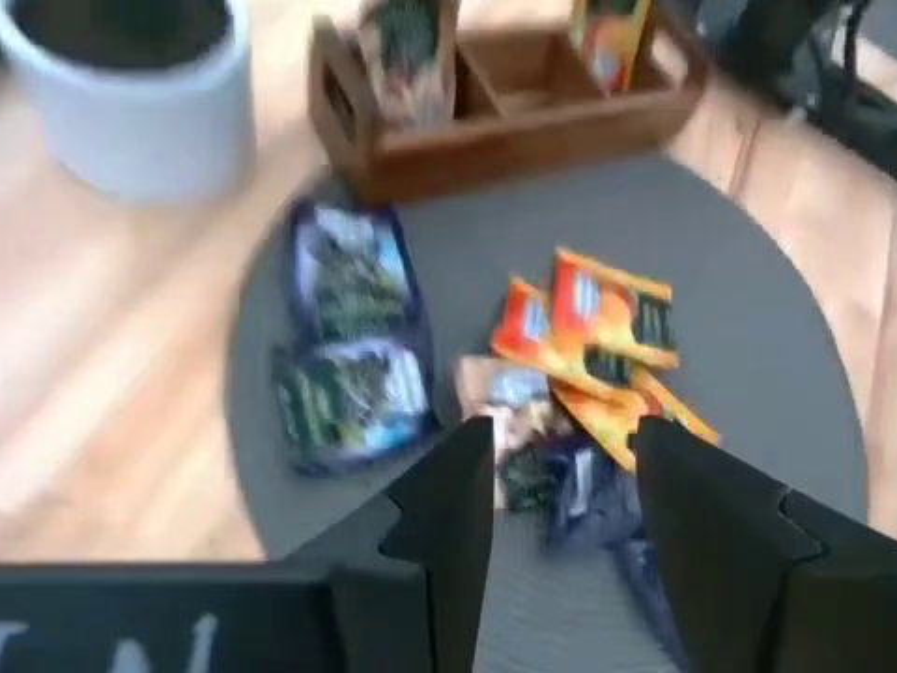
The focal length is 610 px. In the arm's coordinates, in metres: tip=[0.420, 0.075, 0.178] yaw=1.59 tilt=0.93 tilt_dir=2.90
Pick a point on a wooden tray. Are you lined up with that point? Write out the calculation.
Wooden tray: pixel (539, 122)
Where the gripper would land if it went straight down: (399, 592)
Gap right in the image ≈ 0.045 m
Gap up in the image ≈ 0.241 m
Image right, in the arm's axes = (cos(yaw), sin(yaw)) = (cos(1.59), sin(1.59)) = (-0.019, 1.000)
Image up, in the arm's axes = (-sin(yaw), cos(yaw)) = (-1.000, -0.019)
Move = gap right · image right + gap up · image up = 0.045 · (-0.019, 1.000) + 0.241 · (-1.000, -0.019) = (-0.242, 0.040) m
New position = tip + move = (0.420, 0.075) + (-0.242, 0.040) = (0.178, 0.115) m
Distance to move = √((-0.242)² + 0.040²) = 0.245 m
Lined up (within 0.02 m)? 0.245 ≥ 0.02, so no
